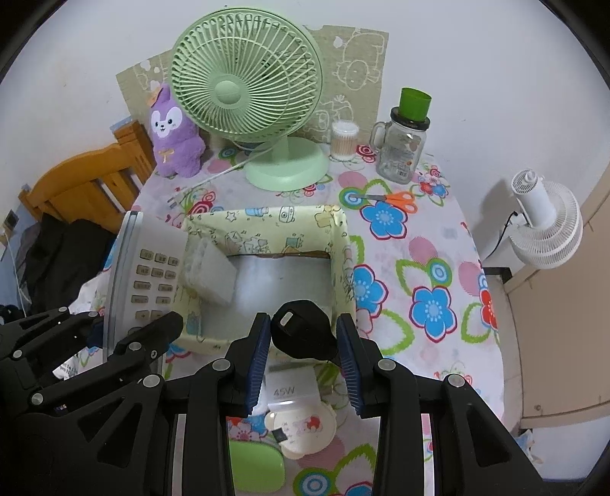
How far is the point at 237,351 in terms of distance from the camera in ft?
0.280

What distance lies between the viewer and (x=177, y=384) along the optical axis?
6.8cm

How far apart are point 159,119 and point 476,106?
28.24 inches

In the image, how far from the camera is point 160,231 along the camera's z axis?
0.374 feet

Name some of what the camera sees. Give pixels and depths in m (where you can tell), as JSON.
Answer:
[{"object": "clear plastic case", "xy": [210, 275]}, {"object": "calculator", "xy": [149, 275], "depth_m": 0.111}, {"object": "cream case", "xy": [301, 427], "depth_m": 0.220}, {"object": "white charger box", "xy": [290, 389], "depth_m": 0.223}, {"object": "green case", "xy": [256, 469]}]

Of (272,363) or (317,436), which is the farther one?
(272,363)

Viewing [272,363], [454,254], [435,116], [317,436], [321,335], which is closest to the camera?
[321,335]

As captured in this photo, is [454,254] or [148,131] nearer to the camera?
[454,254]

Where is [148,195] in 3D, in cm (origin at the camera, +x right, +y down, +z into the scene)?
(-36.0, -15.1, 44.3)

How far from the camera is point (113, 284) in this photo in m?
0.097

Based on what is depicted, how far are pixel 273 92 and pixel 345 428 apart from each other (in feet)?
1.323

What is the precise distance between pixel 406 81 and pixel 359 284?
1.418 feet

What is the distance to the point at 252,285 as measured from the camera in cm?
31.7

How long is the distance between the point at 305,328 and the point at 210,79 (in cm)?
29.0

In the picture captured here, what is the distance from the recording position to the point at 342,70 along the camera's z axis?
13.80 inches

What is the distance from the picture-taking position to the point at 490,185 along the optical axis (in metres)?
0.549

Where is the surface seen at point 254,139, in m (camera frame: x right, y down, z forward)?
(-0.075, -0.187, 0.323)

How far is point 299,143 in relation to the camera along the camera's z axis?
1.517 feet
